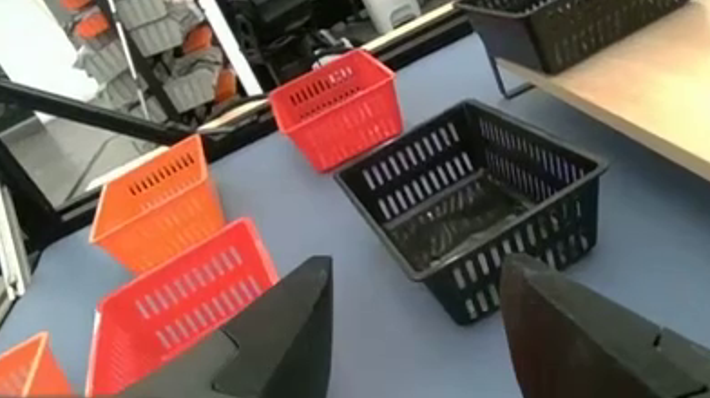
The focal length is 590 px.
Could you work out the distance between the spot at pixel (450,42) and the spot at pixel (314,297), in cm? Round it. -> 65 cm
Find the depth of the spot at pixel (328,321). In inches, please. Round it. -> 4 in
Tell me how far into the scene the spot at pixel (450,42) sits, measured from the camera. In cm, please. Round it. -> 69 cm
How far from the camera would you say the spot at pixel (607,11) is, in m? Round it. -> 0.39 m
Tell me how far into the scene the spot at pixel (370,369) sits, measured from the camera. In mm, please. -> 312 mm
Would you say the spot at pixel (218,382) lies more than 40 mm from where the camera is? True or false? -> true
